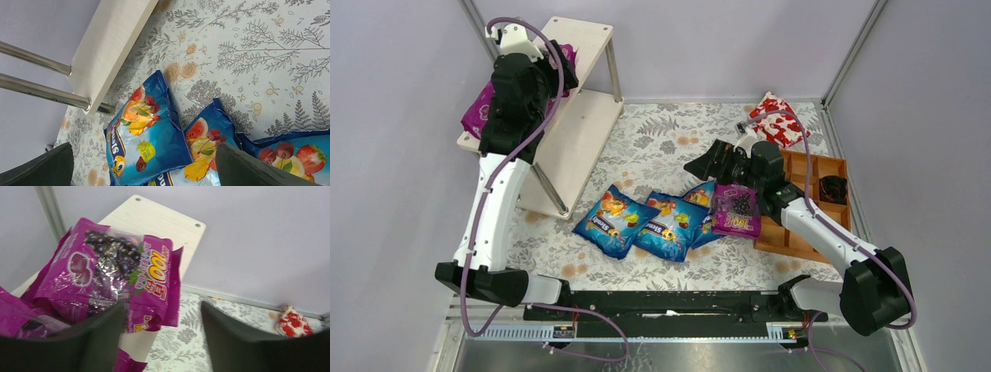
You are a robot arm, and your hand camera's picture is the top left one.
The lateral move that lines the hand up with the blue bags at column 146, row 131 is 0.3 cm right.
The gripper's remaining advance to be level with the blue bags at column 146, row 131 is 16.4 cm.
